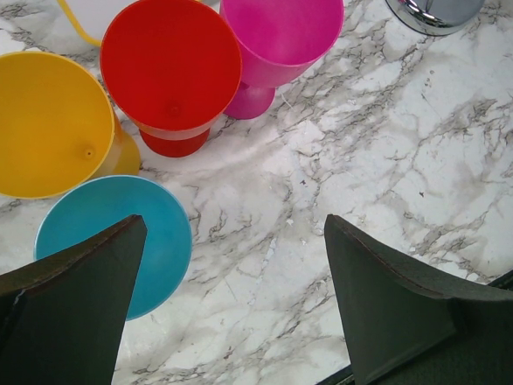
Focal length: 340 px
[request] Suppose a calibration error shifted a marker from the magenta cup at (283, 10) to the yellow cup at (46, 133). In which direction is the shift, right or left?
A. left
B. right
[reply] A. left
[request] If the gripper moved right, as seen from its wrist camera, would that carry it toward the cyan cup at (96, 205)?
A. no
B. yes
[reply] A. no
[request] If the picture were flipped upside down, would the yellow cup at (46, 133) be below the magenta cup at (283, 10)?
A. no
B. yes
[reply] A. no
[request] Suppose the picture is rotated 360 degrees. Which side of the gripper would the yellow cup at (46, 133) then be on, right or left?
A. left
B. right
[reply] A. left
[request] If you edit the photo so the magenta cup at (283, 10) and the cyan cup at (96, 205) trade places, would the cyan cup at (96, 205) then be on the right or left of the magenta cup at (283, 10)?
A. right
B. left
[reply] A. right
